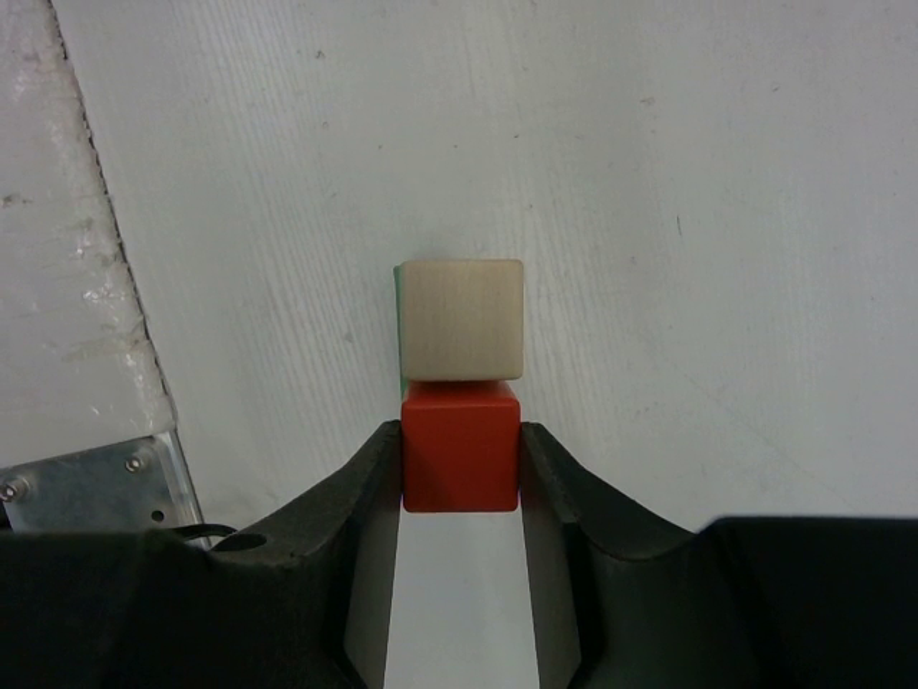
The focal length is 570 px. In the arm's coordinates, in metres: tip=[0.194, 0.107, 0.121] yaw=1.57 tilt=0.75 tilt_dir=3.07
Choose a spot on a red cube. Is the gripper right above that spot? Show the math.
Red cube: at (459, 447)
Where the gripper would land: (465, 421)
Offset right in the picture ≈ -0.002 m
Offset up in the picture ≈ -0.001 m
Picture right, in the arm's axes = (cos(yaw), sin(yaw)) = (cos(1.57), sin(1.57)) = (0.001, 1.000)
Picture up, in the arm's axes = (-sin(yaw), cos(yaw)) = (-1.000, 0.001)
Move = offset right × picture right + offset up × picture up = -0.002 × (0.001, 1.000) + (-0.001) × (-1.000, 0.001) = (0.001, -0.002) m
Goal = tip + move = (0.194, 0.107) + (0.001, -0.002) = (0.195, 0.105) m
Length of the move = √(0.001² + (-0.002)²) = 0.002 m
Lined up (within 0.02 m)? 0.002 < 0.02, so yes
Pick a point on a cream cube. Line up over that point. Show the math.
Cream cube: at (459, 319)
Where the gripper would land: (465, 421)
Offset right in the picture ≈ -0.002 m
Offset up in the picture ≈ 0.028 m
Picture right, in the arm's axes = (cos(yaw), sin(yaw)) = (cos(1.57), sin(1.57)) = (0.001, 1.000)
Picture up, in the arm's axes = (-sin(yaw), cos(yaw)) = (-1.000, 0.001)
Move = offset right × picture right + offset up × picture up = -0.002 × (0.001, 1.000) + 0.028 × (-1.000, 0.001) = (-0.028, -0.002) m
Goal = tip + move = (0.194, 0.107) + (-0.028, -0.002) = (0.166, 0.105) m
Length of the move = √((-0.028)² + (-0.002)²) = 0.028 m
Lined up before moving (within 0.02 m)? 0.028 ≥ 0.02, so no
